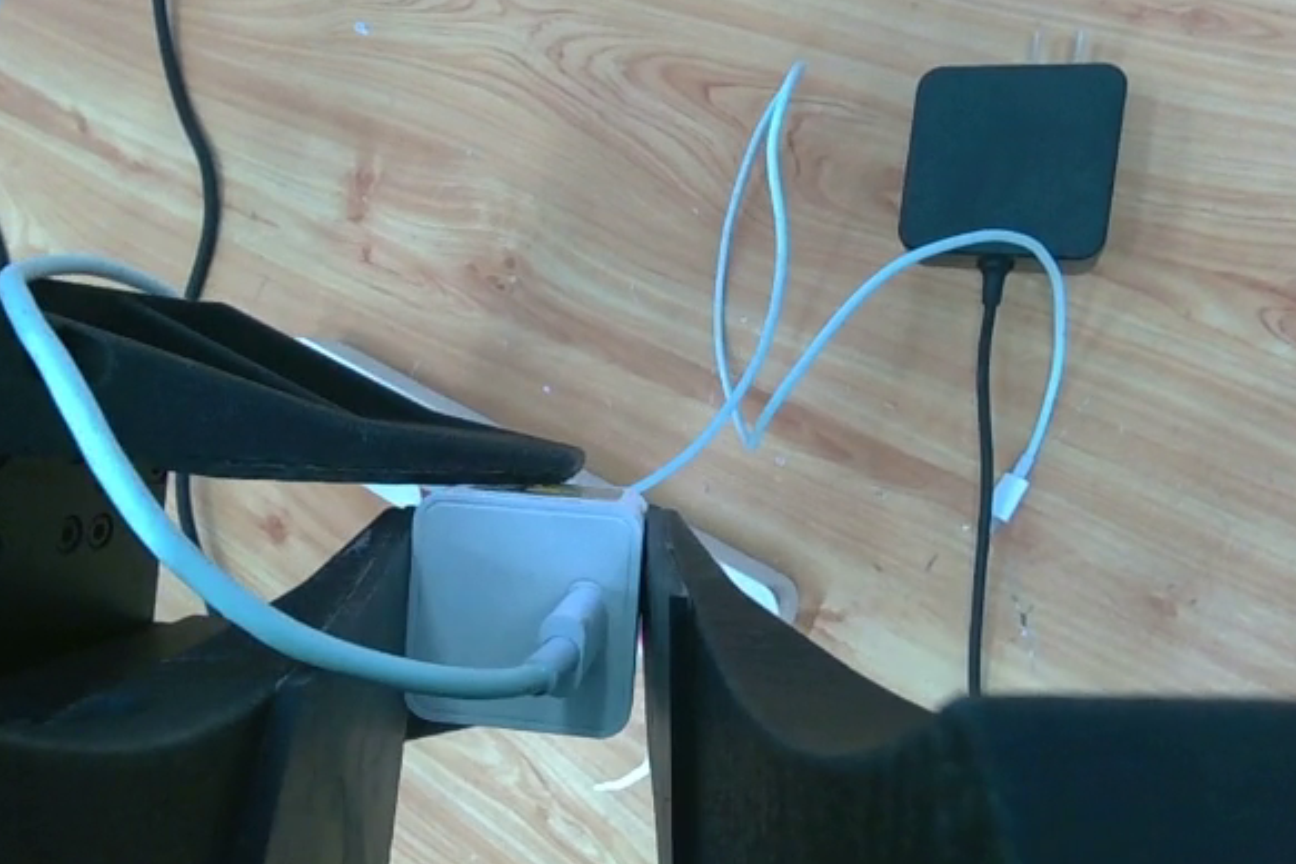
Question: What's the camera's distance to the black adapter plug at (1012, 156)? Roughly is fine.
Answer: 12 inches, roughly.

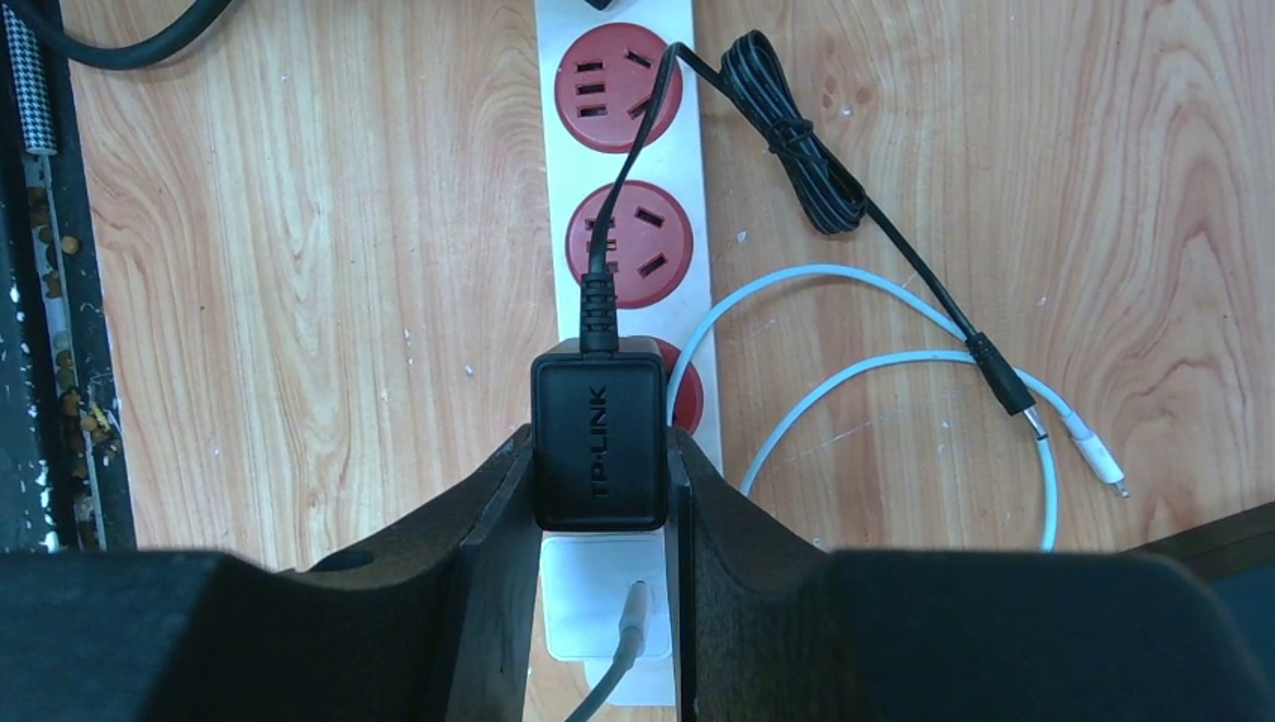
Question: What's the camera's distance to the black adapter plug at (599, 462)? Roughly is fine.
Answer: 5 inches, roughly.

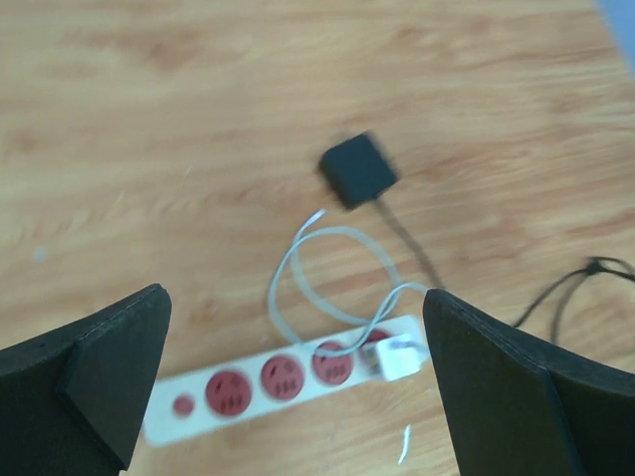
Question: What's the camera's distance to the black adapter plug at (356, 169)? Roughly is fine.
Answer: 17 inches, roughly.

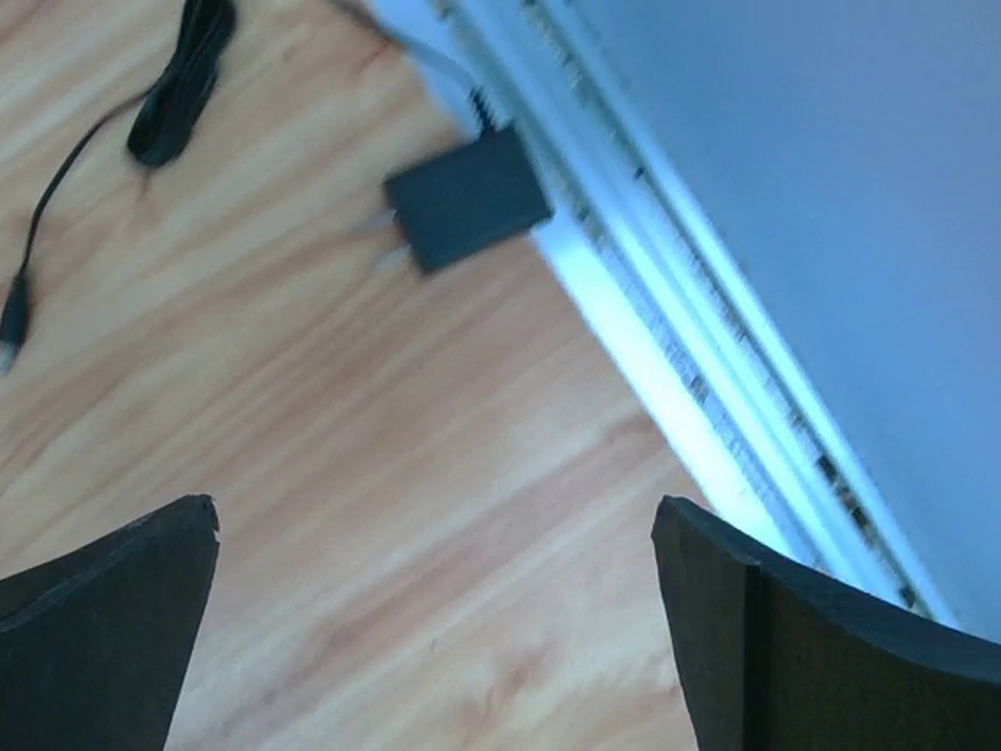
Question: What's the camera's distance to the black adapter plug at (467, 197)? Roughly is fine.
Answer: 10 inches, roughly.

